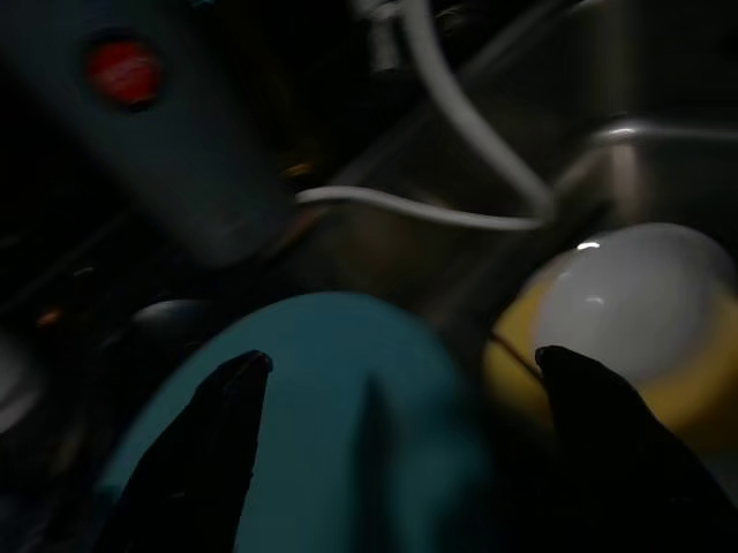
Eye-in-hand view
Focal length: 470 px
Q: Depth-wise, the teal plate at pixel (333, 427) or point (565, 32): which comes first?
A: teal plate at pixel (333, 427)
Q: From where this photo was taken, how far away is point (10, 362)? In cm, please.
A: 37.0
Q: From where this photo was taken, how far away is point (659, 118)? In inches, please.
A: 21.7
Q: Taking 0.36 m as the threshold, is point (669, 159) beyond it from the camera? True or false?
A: True
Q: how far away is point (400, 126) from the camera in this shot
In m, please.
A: 0.447
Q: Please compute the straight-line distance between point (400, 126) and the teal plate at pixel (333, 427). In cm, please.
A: 34.2
